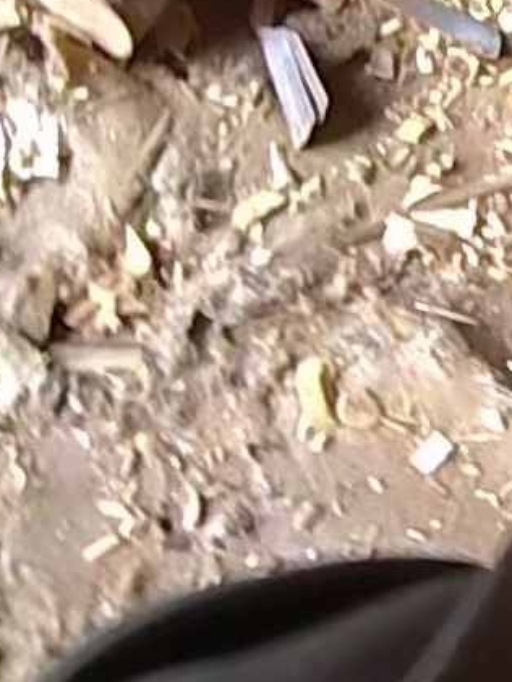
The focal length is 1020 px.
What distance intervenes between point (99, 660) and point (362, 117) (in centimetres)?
36.6

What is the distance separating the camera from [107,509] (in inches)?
18.74

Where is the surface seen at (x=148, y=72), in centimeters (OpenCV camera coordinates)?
(-5.2, -12.9, 47.8)

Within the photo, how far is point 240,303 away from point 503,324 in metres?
0.12

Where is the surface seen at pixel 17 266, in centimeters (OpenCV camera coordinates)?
(-11.2, -3.5, 47.7)

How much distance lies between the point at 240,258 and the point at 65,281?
8.1cm

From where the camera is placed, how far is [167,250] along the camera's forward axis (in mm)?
477

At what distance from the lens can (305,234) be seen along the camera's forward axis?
47.7cm

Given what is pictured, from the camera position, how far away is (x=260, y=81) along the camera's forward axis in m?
0.48

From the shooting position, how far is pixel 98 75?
467 millimetres

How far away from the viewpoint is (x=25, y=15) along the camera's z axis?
46.8 cm

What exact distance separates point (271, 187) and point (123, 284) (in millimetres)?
83

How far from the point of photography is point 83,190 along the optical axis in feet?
1.56

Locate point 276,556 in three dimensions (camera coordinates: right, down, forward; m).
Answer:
(0.009, 0.094, 0.477)

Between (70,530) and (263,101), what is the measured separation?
21.5 centimetres

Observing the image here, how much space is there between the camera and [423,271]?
48.1 centimetres

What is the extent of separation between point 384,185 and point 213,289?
0.315 feet

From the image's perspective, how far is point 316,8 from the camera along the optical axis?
481 millimetres
